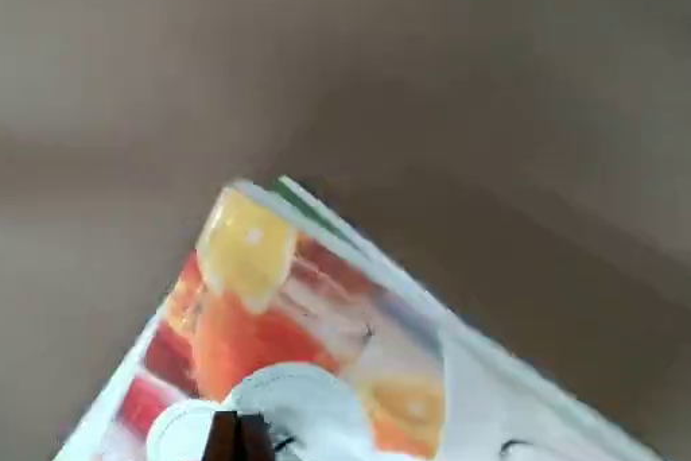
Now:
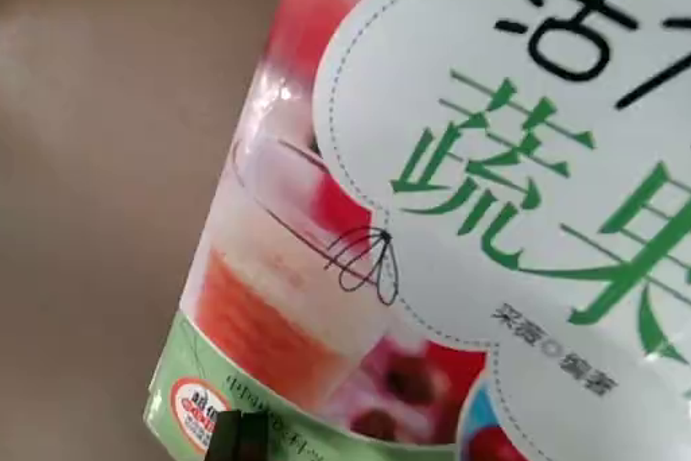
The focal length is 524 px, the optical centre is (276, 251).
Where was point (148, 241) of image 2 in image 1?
[16, 413]
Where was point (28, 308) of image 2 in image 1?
out of view
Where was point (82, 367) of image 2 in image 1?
out of view
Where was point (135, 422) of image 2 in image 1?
out of view
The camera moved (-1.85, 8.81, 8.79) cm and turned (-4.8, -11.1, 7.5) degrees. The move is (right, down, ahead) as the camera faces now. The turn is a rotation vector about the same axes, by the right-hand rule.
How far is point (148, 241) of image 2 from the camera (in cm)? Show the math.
Match in image 1: (16, 413)
Lens distortion: small
Without the rotation = (16, 413) rotated by (4.8, 11.1, -7.5) degrees = (155, 380)
Parallax in y = 380 - 241 = 139 px
Pixels from centre = 380 - 251 = 129 px
Depth = (focal length * move down - pixels from centre * move ahead) / parallax = (524 * 8.81 - 129 * 8.79) / 139 = (4616.44 - 1133.91) / 139 = 3482.53 / 139 = 25.1 cm
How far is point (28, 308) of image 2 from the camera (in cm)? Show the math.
Match in image 1: out of view, so can't triangulate
Depth: about 33.2 cm
